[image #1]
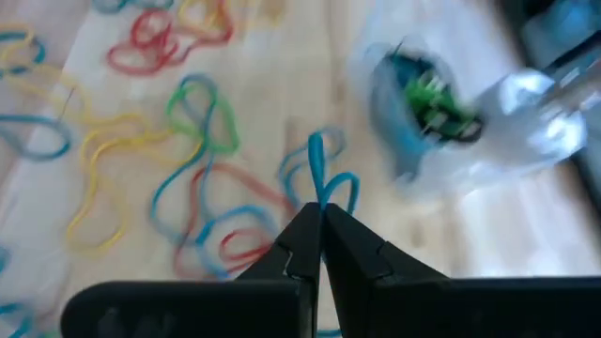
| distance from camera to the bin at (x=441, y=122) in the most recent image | 304 mm |
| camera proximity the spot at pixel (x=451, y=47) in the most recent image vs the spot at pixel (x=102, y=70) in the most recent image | the spot at pixel (x=102, y=70) in the most recent image |
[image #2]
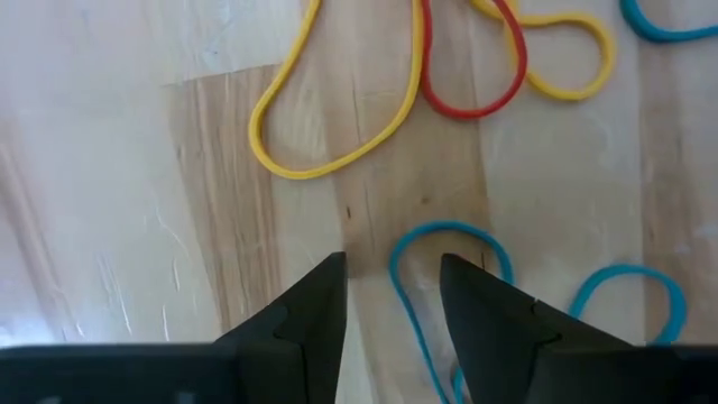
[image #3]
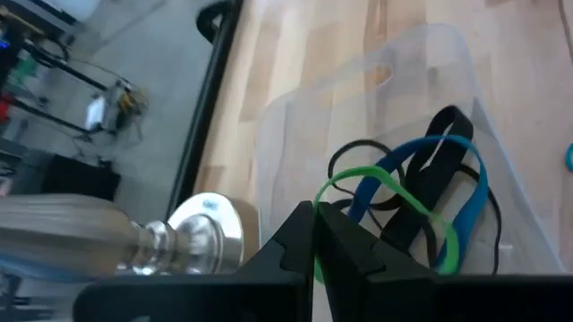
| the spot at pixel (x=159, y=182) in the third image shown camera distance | 2012 mm |
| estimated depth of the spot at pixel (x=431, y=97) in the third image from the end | 313 mm |
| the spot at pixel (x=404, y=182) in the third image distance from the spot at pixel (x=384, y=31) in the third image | 167 mm |
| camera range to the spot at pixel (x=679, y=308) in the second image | 106 mm |
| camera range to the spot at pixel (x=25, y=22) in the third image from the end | 234 mm |
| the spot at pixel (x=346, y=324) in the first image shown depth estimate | 80 mm |
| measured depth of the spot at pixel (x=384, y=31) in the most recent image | 283 mm |
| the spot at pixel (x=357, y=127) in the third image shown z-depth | 263 mm |
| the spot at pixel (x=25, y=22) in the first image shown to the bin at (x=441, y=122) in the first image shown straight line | 366 mm |
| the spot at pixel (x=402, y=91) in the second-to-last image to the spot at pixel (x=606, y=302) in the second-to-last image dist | 86 mm |
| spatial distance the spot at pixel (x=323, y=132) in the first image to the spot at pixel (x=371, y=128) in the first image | 57 mm |
